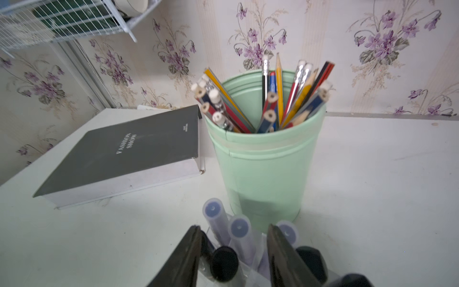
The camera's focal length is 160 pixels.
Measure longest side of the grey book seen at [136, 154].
26.9 cm
